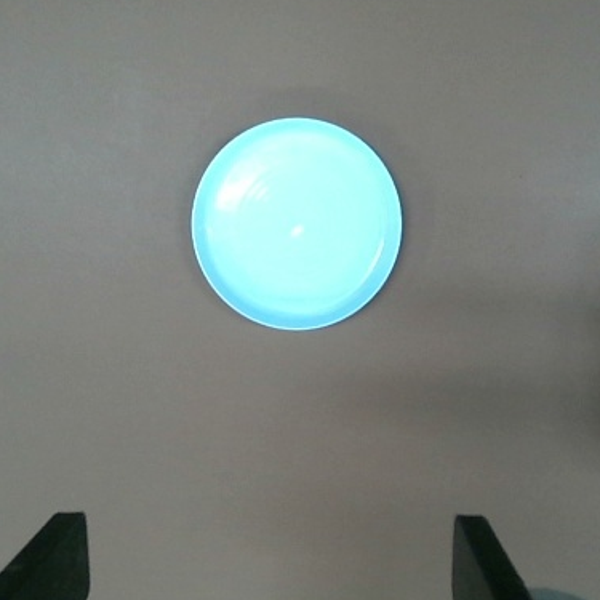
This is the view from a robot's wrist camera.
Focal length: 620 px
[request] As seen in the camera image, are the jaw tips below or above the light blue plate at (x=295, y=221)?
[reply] below
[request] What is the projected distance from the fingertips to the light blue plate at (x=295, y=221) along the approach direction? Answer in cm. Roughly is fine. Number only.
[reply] 40
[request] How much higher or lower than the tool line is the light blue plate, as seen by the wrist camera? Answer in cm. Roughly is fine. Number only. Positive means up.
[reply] 11
